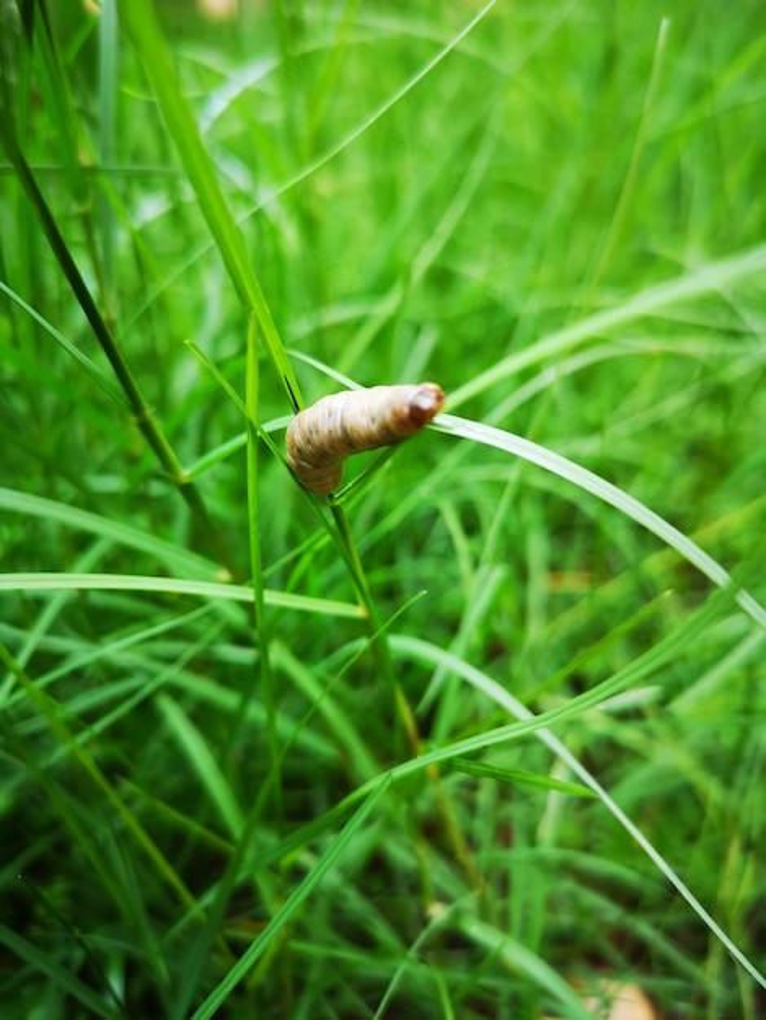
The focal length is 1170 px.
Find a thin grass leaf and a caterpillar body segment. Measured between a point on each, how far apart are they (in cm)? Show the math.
Thin grass leaf: at (292, 905), depth ~ 15.3 cm
Caterpillar body segment: at (356, 429), depth ~ 12.5 cm
Offset across the image ~ 6.1 cm
Depth offset = 15.3 - 12.5 = 2.8 cm
Distance = sqrt(offset across the image**2 + depth offset**2) = sqrt(6.1**2 + 2.8**2) = 6.7 cm
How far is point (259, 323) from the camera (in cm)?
13.2
